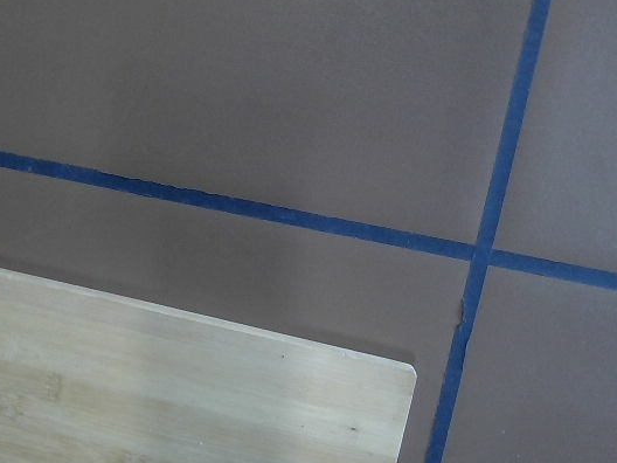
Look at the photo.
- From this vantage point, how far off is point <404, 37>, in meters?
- Roughly 0.326 m
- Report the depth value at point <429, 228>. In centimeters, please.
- Roughly 33.1 cm
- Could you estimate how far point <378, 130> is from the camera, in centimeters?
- Roughly 32.9 cm
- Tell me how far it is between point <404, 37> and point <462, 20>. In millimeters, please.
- Roughly 34 mm
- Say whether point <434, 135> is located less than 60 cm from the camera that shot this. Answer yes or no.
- Yes
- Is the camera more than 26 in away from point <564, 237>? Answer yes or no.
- No
